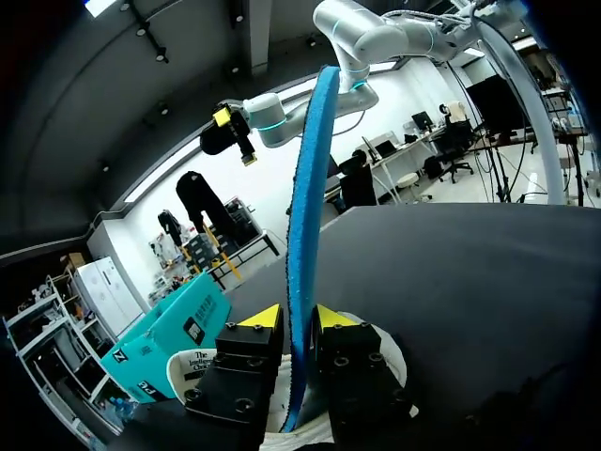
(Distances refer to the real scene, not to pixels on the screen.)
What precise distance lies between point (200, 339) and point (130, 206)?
3824 mm

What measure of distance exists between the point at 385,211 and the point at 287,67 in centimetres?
351.0

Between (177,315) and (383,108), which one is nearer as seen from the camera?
(177,315)

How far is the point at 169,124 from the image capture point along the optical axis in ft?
7.919

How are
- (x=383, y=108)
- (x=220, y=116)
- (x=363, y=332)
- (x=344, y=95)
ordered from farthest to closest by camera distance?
(x=383, y=108)
(x=344, y=95)
(x=220, y=116)
(x=363, y=332)

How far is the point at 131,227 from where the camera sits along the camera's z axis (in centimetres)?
281.1

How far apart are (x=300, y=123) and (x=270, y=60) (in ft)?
11.034

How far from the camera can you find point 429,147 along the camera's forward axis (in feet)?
10.068

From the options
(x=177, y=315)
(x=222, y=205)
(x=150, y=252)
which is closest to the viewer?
(x=177, y=315)

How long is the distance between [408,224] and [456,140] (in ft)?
10.571

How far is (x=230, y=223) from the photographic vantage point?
7.291 ft

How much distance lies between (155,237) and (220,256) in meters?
1.499

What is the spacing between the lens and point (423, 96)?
330.0 centimetres

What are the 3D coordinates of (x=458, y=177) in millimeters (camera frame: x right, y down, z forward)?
(2480, -828, 2254)

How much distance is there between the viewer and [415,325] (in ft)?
0.636

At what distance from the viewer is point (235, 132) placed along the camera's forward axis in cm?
36.9

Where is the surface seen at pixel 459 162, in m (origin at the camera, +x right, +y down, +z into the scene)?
(3.004, -1.277, 2.632)

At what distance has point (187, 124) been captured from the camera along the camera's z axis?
249.9 cm

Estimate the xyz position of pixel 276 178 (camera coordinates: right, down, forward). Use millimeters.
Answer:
(-362, -835, 3135)

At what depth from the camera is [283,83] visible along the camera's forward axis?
2695mm

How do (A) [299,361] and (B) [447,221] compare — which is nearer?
(A) [299,361]

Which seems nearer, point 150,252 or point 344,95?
point 344,95

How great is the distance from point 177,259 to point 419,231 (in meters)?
3.545
